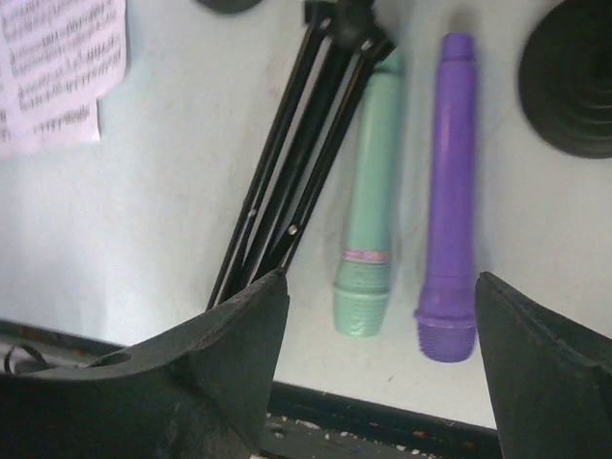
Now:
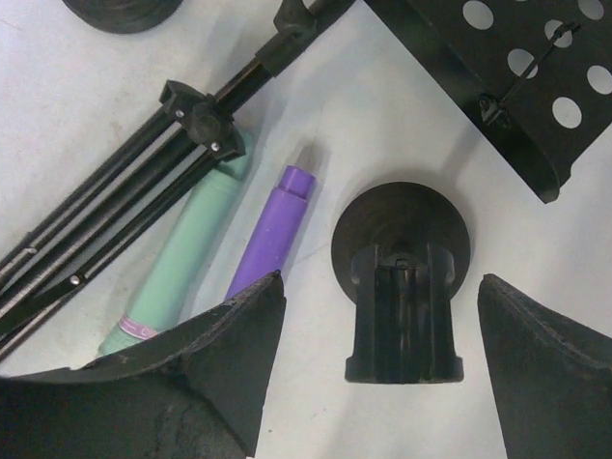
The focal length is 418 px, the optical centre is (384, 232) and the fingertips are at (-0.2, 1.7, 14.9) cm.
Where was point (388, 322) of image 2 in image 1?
out of view
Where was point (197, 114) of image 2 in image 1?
[342, 12]
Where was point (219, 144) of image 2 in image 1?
[371, 39]
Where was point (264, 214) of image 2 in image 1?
[438, 93]
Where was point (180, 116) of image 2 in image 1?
[326, 26]
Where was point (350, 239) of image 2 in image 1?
[540, 85]
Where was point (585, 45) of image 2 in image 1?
out of view
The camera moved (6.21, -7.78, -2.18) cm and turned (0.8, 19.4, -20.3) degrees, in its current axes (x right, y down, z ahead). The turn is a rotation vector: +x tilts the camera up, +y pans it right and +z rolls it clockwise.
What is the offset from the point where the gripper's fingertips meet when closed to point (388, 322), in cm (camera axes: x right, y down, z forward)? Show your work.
Same point in image 1: out of view, so can't triangulate
Estimated depth ~ 13.8 cm
Right of the camera = (x - centre x) * depth / focal length = (388 - 384) * 13.8 / 418 = 0.1 cm
Down from the camera = (y - centre y) * depth / focal length = (322 - 232) * 13.8 / 418 = 3.0 cm
From the fingertips = (right, down, depth) - fingertips = (0.1, 3.0, 13.8) - (-0.2, 1.7, 14.9) = (0.3, 1.3, -1.1) cm
Between the fingers? yes
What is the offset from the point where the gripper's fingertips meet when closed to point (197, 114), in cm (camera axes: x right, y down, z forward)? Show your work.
Same point in image 1: (342, 12)
Lens distortion: small
Without the rotation = (342, 12) rotated by (-0.8, -19.4, 20.3) degrees = (279, -21)
Shift in y = -21 - 114 = -135 px
Pixels from centre = -21 - 232 = -253 px
Depth = (focal length * move down - pixels from centre * move ahead) / shift = (418 * (-7.78) - (-253) * (-2.18)) / (-135) = (-3252.04 - 551.54) / (-135) = -3803.58 / (-135) = 28.2 cm
Right of the camera = (x - centre x) * depth / focal length = (197 - 384) * 28.2 / 418 = -12.6 cm
Down from the camera = (y - centre y) * depth / focal length = (114 - 232) * 28.2 / 418 = -8.0 cm
From the fingertips = (right, down, depth) - fingertips = (-12.6, -8.0, 28.2) - (-0.2, 1.7, 14.9) = (-12.4, -9.7, 13.3) cm
Between the fingers? no
